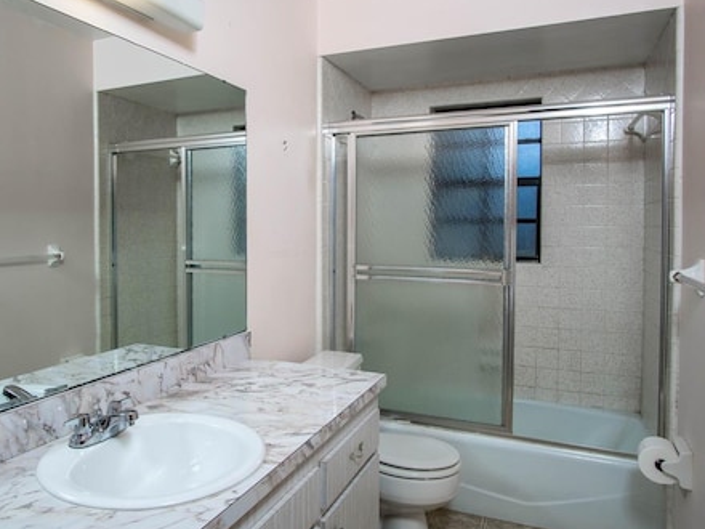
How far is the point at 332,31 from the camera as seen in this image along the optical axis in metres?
2.54

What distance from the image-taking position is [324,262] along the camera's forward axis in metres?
2.64

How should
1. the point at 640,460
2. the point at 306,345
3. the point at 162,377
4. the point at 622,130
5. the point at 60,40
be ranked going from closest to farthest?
the point at 60,40 < the point at 162,377 < the point at 640,460 < the point at 306,345 < the point at 622,130

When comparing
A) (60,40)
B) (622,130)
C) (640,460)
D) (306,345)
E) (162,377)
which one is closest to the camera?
(60,40)

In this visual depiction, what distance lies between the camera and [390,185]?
2.57 meters

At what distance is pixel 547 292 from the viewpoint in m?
3.18

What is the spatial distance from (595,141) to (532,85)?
0.48 metres

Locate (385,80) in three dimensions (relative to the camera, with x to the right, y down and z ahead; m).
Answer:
(0.19, -1.12, 3.08)

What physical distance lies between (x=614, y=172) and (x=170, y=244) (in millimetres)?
2540

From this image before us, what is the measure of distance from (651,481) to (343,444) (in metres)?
1.51

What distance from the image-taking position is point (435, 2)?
237 cm

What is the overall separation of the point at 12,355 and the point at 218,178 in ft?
3.01

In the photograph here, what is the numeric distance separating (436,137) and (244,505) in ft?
6.44

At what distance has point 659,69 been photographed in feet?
8.28

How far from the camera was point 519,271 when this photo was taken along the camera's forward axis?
323 centimetres

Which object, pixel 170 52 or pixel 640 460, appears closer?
pixel 170 52

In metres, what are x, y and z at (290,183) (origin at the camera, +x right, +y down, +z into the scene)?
(-0.29, -0.37, 2.28)

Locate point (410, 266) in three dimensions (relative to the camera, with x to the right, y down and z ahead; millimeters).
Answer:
(276, 9, 2547)

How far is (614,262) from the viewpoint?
3.05 meters

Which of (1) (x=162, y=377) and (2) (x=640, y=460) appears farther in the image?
(2) (x=640, y=460)

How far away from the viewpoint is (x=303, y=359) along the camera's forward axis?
2.48 meters

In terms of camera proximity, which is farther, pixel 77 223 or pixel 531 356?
pixel 531 356

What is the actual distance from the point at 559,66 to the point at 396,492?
2377 millimetres
